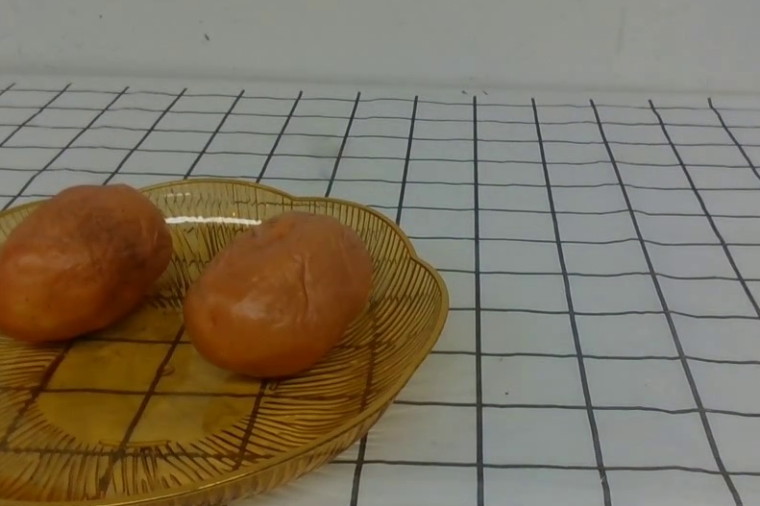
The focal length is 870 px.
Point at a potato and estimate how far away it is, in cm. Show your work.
Position in the image: (70, 272)
Endpoints: (8, 335), (145, 197)
Size in the image = √((145 - 8)² + (335 - 197)²) = 194 px
True size ≈ 8.9 cm
Distance = focal length · true size / size in the image = 870 · 8.9 / 194 = 39.9 cm
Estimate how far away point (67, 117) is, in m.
0.667
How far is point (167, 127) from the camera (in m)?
0.658
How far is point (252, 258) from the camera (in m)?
0.366
